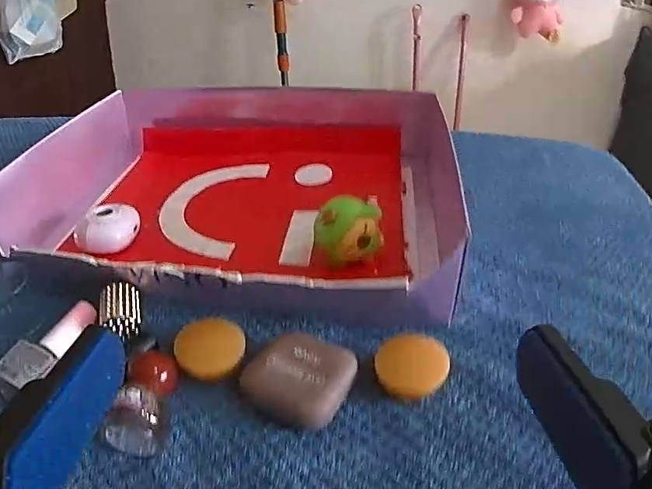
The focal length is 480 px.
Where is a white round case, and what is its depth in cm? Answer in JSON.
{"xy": [106, 228], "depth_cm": 30.5}
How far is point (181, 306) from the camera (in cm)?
27.5
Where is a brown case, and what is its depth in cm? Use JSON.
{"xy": [300, 379], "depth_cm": 20.9}
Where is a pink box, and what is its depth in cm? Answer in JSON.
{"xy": [441, 283], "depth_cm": 23.8}
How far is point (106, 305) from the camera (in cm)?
24.6
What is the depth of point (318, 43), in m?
1.44
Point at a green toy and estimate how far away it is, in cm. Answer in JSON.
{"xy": [346, 230], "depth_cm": 28.2}
